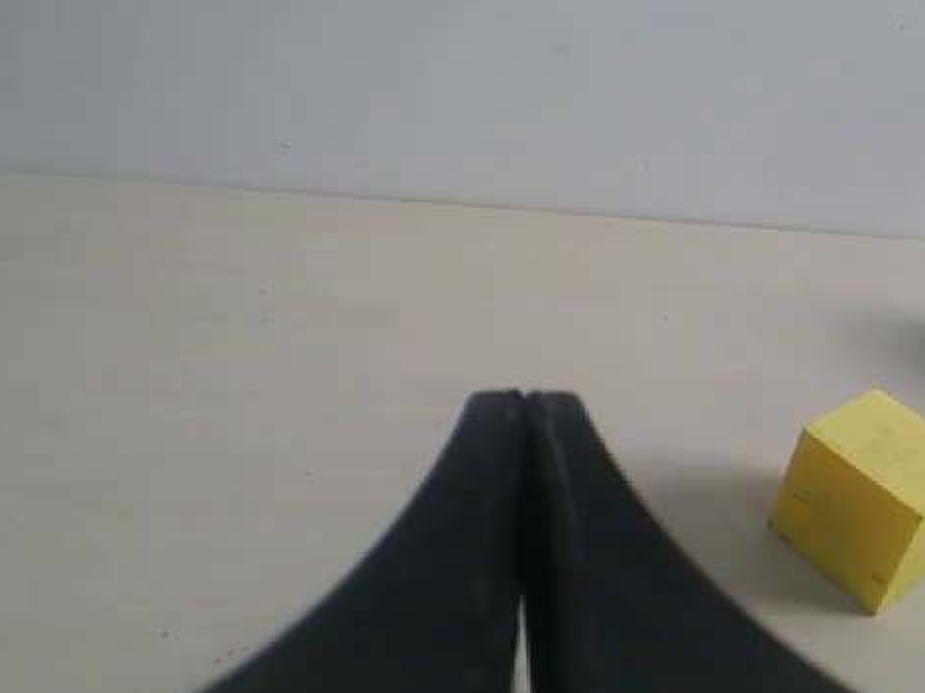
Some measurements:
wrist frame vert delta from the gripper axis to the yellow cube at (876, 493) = 18 cm down
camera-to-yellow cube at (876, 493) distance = 41 cm
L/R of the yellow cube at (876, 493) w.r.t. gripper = right
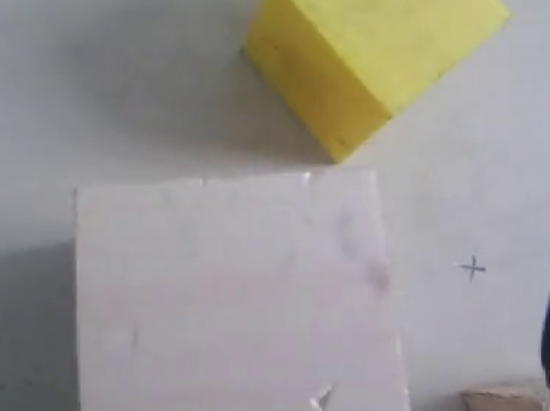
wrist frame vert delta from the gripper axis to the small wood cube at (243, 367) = 5 cm down
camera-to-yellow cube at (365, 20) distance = 23 cm
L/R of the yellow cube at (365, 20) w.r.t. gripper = right
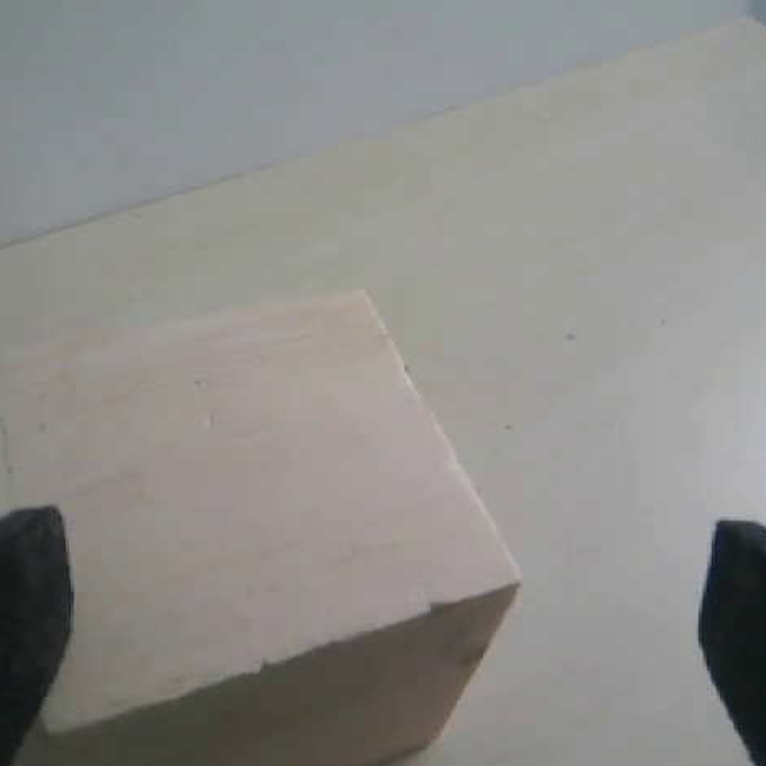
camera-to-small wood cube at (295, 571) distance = 13 cm
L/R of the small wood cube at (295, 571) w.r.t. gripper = left
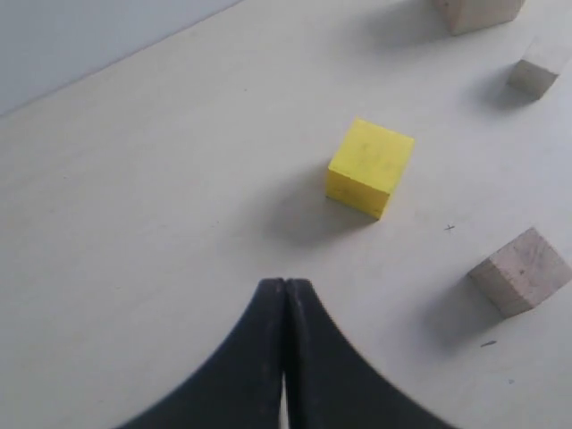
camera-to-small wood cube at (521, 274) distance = 35 cm
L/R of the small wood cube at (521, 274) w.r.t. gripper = right
